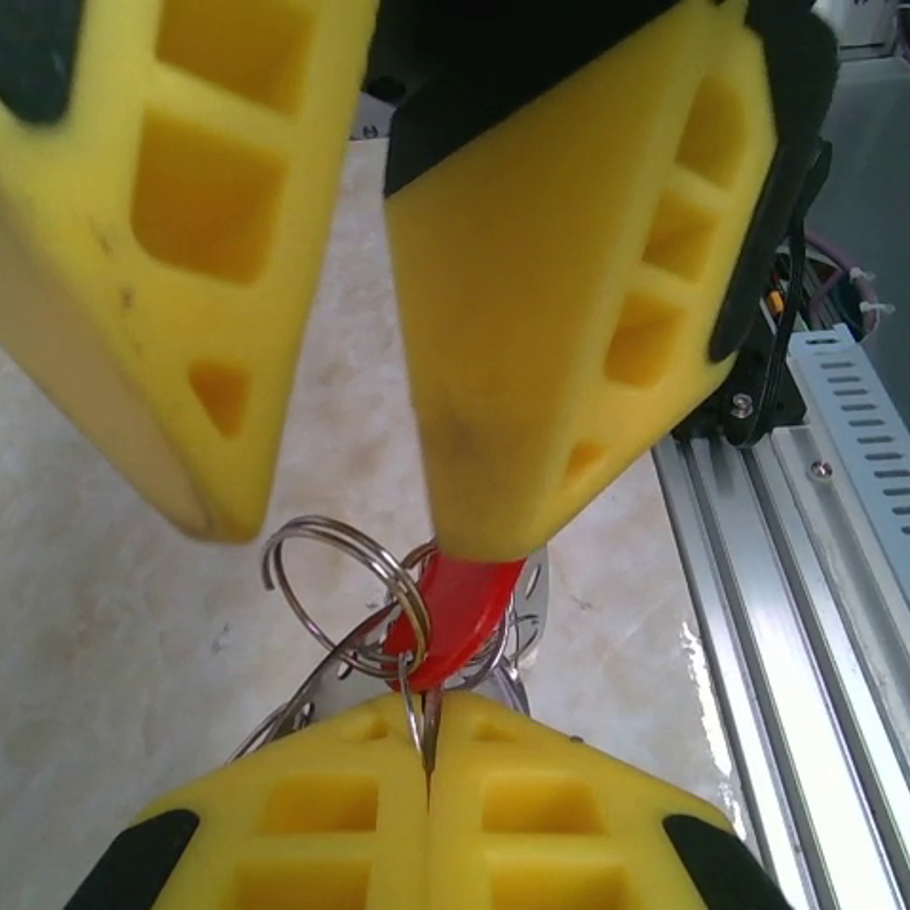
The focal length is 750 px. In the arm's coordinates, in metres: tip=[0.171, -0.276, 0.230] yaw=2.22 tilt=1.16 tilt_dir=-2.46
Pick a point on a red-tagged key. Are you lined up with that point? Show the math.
Red-tagged key: at (464, 593)
Going straight down, the gripper lands at: (430, 735)
Offset right in the picture ~ 0.005 m
Offset up in the picture ~ 0.015 m
Picture right, in the arm's axes = (cos(yaw), sin(yaw)) = (cos(2.22), sin(2.22)) = (-0.605, 0.797)
Picture up, in the arm's axes = (-sin(yaw), cos(yaw)) = (-0.797, -0.605)
Move = offset right * picture right + offset up * picture up = 0.005 * (-0.605, 0.797) + 0.015 * (-0.797, -0.605) = (-0.015, -0.005) m
Target = tip + move = (0.171, -0.276) + (-0.015, -0.005) = (0.156, -0.281) m
Length of the move = sqrt((-0.015)**2 + (-0.005)**2) = 0.016 m
Lined up (within 0.02 m)? 0.016 < 0.02, so yes
